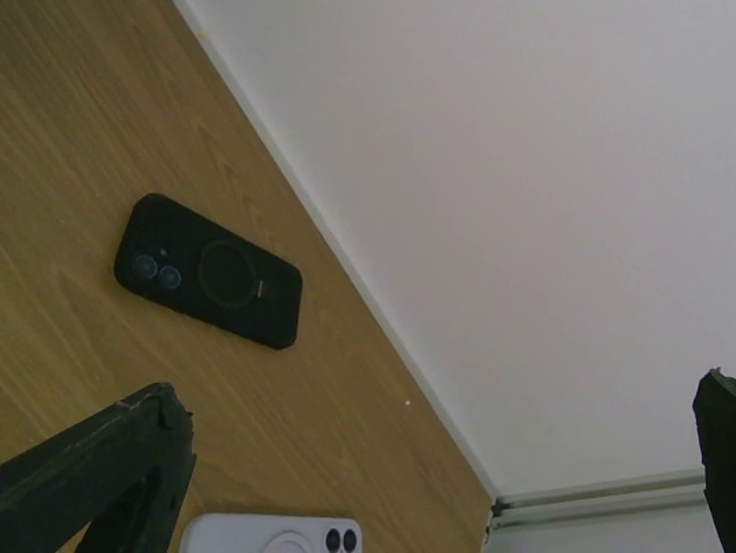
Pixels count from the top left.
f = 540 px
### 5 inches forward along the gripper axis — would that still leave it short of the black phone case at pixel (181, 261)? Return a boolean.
true

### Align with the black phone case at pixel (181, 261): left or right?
left

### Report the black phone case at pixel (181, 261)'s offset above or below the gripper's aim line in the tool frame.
down: 4.6 inches

